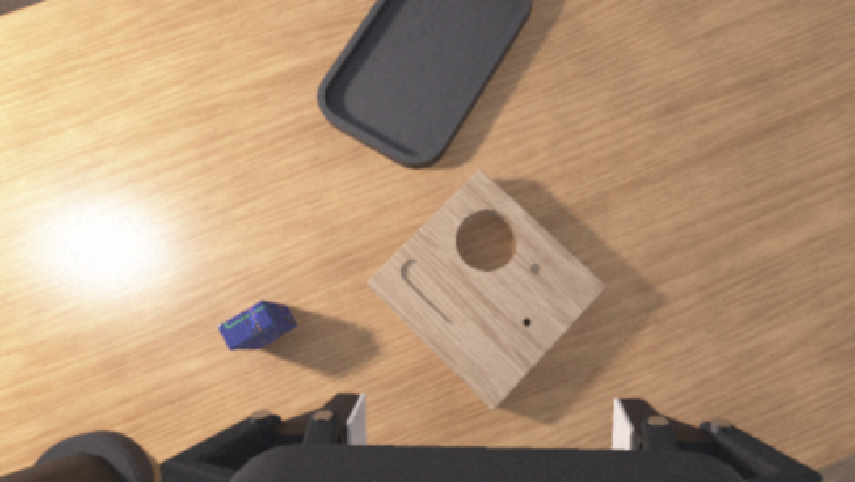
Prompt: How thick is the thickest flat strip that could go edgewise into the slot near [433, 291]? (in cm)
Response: 1.9 centimeters

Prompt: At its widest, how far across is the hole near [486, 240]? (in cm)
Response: 4.9 centimeters

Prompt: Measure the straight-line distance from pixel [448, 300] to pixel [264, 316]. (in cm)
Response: 13.5 centimeters

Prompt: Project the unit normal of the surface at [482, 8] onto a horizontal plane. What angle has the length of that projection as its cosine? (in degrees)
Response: 90°

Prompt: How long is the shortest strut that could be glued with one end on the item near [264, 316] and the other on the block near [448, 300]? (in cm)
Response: 6.7 centimeters

